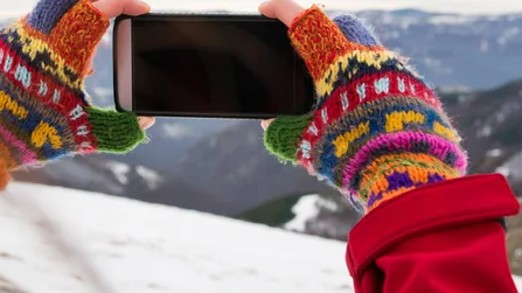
Ignoring perspective, which is bigger, the smartphone at pixel x=207, y=67 or the red sleeve cuff at pixel x=429, y=215? Answer: The smartphone, by longest dimension.
Give me the range from the camera to the smartphone at pixel x=207, y=67. Answer: The camera is 772 millimetres from the smartphone at pixel x=207, y=67.
Please work out how wide the smartphone at pixel x=207, y=67 is. Answer: About 78 millimetres, judging by the image.
the colorful knit mitten at pixel x=364, y=117, width Answer: I'd put it at 105 millimetres.
From the camera's point of view, is the colorful knit mitten at pixel x=364, y=117 or the red sleeve cuff at pixel x=429, y=215 farther away? Answer: The colorful knit mitten sits farther back.
